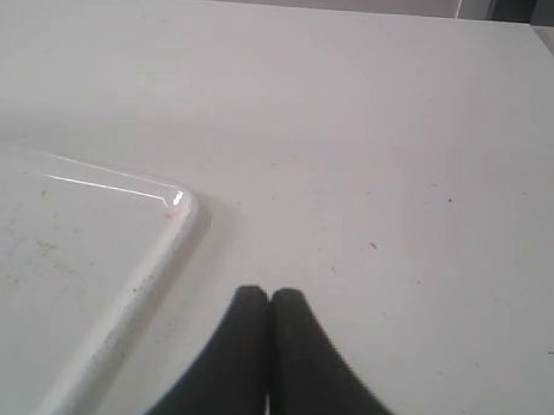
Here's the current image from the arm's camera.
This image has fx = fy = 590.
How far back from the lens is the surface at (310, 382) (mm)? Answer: 83 mm
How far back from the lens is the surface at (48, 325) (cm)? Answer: 30.9 cm
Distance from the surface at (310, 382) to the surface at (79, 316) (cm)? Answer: 25.8 cm
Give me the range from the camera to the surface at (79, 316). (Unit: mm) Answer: 315 mm
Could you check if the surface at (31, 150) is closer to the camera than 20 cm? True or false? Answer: false
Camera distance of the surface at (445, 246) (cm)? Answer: 37.6 cm
